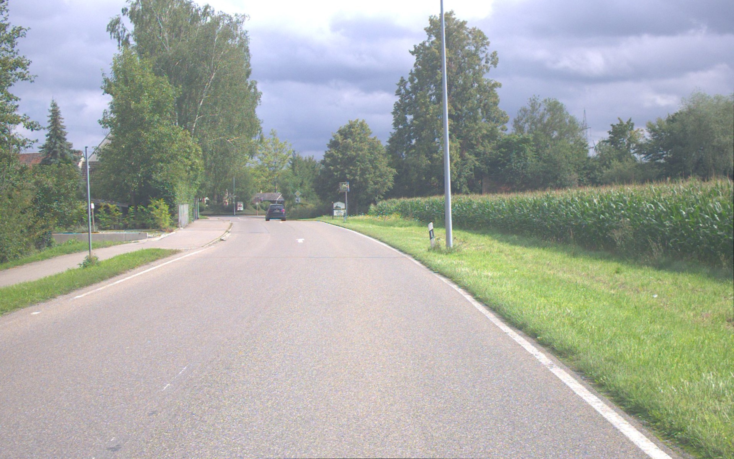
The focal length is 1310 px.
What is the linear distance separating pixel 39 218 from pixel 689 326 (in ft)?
113

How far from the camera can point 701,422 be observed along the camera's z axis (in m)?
8.51

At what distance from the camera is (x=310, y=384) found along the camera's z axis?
35.5ft

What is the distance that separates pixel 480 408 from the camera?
9514mm

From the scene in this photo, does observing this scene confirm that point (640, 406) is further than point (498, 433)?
Yes

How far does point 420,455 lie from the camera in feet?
25.4

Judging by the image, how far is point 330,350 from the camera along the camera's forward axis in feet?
43.2

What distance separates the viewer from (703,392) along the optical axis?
9477mm

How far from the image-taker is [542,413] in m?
9.27

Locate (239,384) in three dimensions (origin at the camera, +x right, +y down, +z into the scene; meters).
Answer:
(-1.01, 1.29, 10.64)

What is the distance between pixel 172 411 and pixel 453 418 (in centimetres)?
201

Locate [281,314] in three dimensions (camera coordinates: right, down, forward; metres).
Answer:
(-1.11, 1.19, 17.48)

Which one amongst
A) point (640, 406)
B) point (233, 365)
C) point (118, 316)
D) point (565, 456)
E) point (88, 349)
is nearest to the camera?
point (565, 456)

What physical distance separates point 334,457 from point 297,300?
40.0 feet

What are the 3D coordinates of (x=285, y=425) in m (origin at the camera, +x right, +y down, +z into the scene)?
(-0.53, 1.32, 8.71)

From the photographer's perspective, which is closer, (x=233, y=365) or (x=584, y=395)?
(x=584, y=395)

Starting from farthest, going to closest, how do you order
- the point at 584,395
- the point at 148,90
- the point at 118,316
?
the point at 148,90 > the point at 118,316 > the point at 584,395

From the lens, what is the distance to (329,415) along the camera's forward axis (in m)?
9.16

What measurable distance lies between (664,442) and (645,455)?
2.05 ft

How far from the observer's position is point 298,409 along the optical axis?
371 inches

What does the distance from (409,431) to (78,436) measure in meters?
2.15

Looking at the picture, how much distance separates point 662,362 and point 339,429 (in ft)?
12.1

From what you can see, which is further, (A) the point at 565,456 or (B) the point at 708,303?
(B) the point at 708,303
